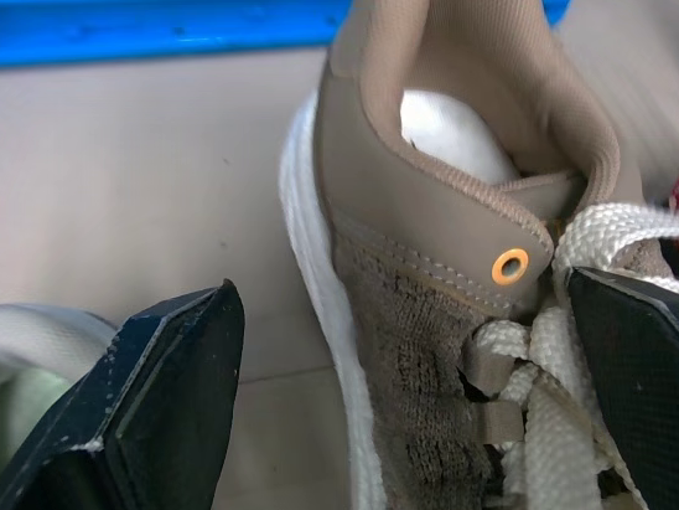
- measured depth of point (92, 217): 0.20 m.
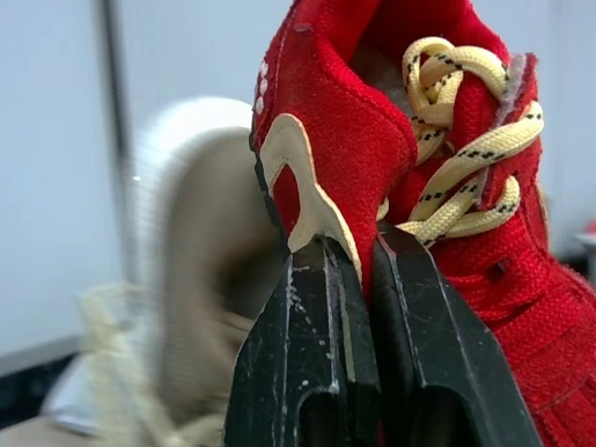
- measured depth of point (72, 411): 0.50 m.
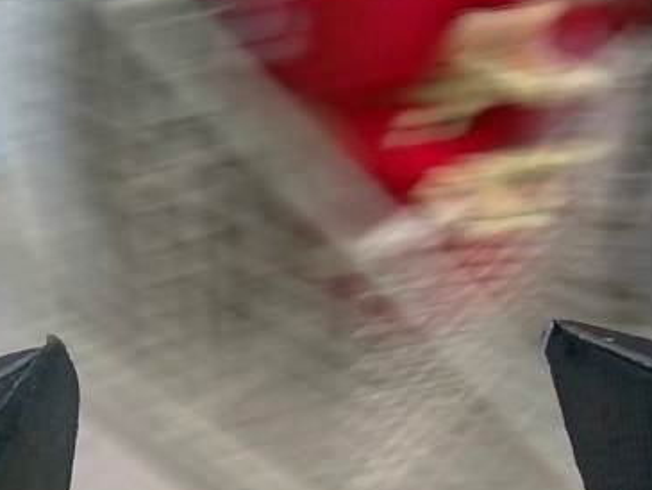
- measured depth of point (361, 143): 0.15 m.
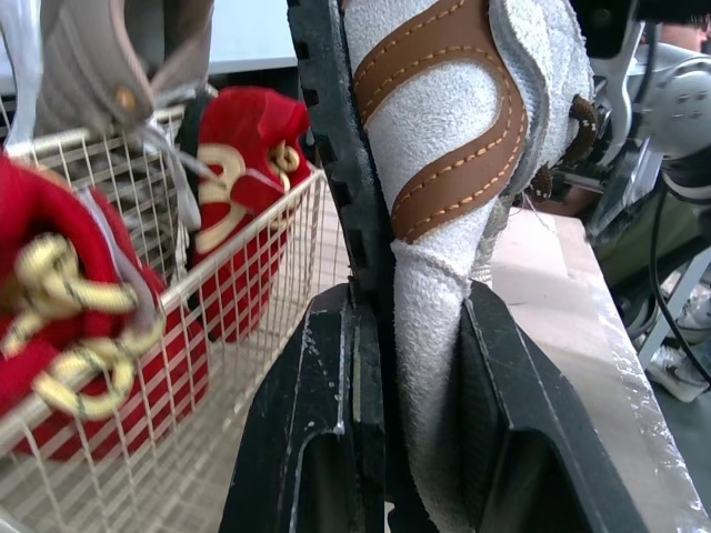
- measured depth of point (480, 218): 0.07 m.
